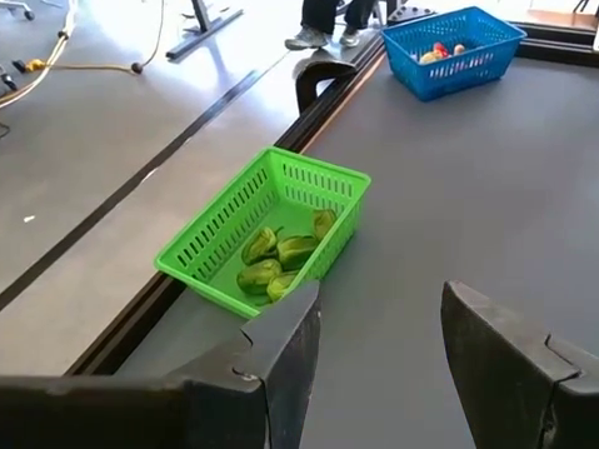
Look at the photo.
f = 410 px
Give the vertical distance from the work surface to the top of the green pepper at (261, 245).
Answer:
It reaches 2.8 cm.
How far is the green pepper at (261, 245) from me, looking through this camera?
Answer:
35.1 cm or so.
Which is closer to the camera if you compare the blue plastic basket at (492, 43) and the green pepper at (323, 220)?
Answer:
The green pepper is the nearer one.
